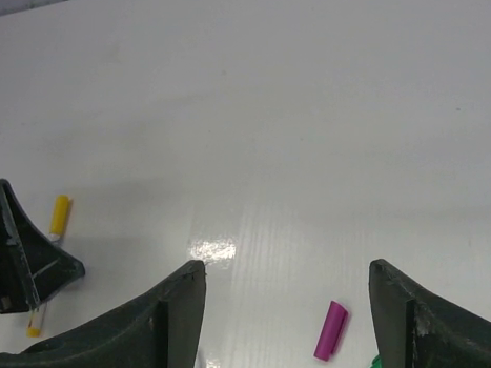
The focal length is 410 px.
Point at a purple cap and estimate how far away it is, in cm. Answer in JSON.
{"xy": [330, 330], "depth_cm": 29.2}
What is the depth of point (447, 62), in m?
0.354
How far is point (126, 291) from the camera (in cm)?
36.6
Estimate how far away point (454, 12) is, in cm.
37.1
